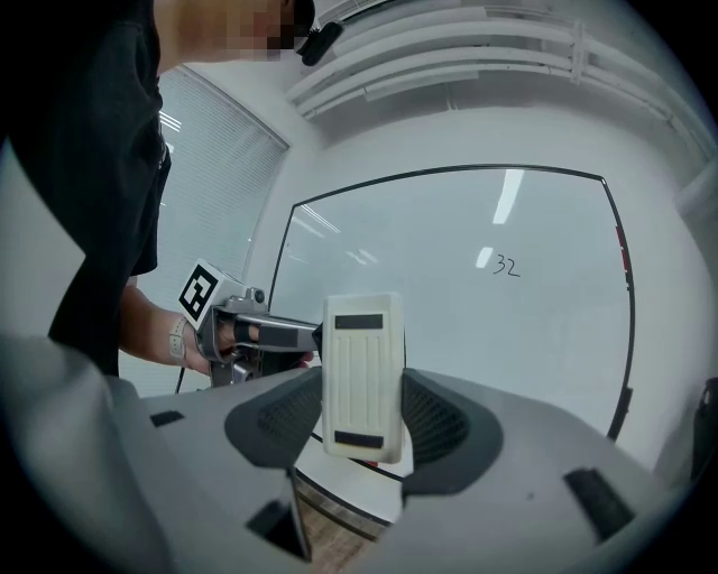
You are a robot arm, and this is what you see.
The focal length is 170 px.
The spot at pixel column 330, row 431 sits 10.3 cm from the camera.
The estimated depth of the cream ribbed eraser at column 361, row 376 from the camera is 10.6 cm.
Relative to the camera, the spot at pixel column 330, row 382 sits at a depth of 10.8 cm.
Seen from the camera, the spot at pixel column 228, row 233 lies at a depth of 84.0 cm.
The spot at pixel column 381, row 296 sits 12.2 cm from the camera.
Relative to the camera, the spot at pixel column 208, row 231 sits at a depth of 74.0 cm.
